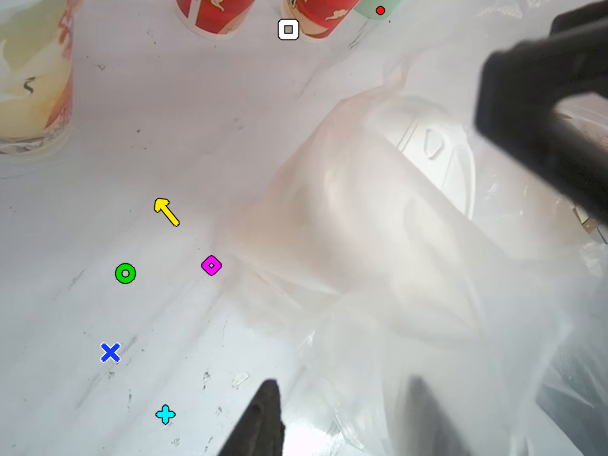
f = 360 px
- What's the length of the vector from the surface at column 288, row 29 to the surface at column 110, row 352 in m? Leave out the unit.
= 0.309
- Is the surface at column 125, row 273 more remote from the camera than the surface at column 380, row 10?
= no
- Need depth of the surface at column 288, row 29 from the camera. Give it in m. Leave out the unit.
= 0.363
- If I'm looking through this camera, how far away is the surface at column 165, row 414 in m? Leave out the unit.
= 0.261
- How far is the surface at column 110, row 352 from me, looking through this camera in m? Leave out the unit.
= 0.253
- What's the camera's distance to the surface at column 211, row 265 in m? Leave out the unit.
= 0.289
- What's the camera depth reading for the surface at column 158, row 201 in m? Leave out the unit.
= 0.281
